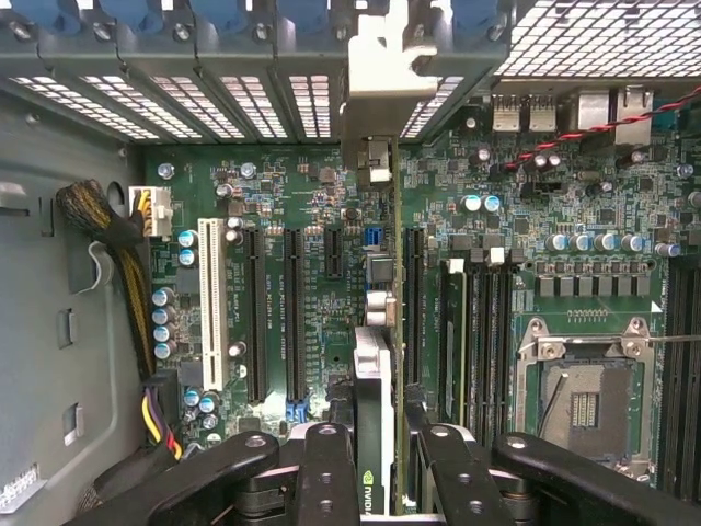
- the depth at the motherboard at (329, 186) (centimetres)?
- 22.2 centimetres
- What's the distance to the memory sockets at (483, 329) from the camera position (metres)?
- 0.227 metres
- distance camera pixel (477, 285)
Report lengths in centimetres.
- 22.4 centimetres
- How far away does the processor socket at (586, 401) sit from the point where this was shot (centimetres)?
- 23.3 centimetres
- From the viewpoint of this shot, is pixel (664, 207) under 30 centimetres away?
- yep
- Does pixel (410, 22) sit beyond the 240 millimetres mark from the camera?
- nope
